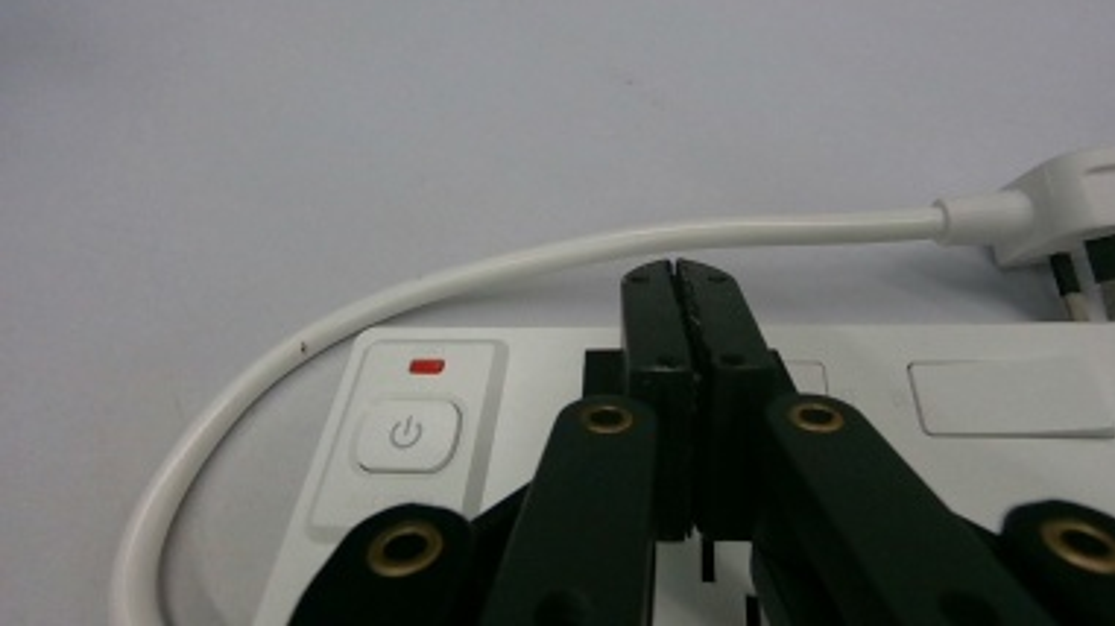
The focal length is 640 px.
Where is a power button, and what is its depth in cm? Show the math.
Location: (411, 428)
Edges: (358, 437), (455, 437)
Size in pixels = 455 - 358 = 97 px
Real size ≈ 1.8 cm
Distance = focal length * real size / size in pixels = 640 * 1.8 / 97 = 11.9 cm
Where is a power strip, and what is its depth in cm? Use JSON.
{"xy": [1078, 413], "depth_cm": 10.2}
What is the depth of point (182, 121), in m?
0.23
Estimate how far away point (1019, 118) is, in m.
0.18
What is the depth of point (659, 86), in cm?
20.8
